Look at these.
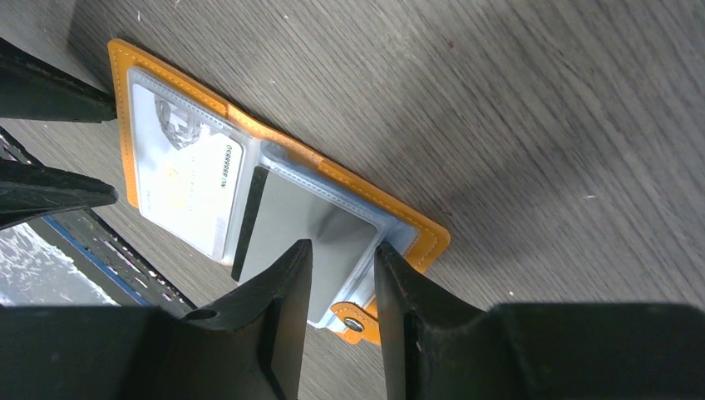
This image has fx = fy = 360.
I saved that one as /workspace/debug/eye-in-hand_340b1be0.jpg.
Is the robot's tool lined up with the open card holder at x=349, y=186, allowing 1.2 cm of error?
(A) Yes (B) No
B

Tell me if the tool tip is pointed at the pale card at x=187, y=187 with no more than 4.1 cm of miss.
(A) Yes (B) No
B

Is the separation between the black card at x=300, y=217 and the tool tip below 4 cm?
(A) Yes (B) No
A

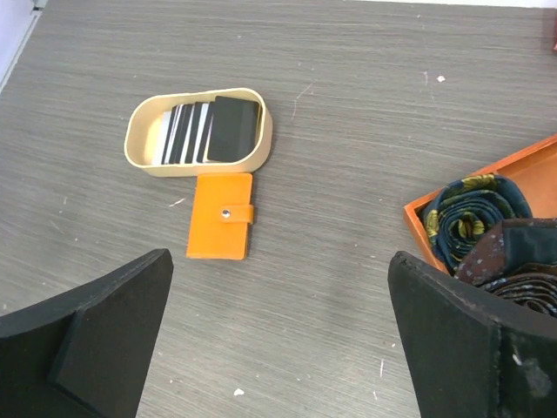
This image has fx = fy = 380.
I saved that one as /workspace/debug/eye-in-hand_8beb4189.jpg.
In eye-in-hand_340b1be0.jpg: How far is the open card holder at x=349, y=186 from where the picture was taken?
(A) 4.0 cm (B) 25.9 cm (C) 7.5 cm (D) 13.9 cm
D

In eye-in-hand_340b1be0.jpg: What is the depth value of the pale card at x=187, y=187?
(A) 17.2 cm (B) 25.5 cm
A

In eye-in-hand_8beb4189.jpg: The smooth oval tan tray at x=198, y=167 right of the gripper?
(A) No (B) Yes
A

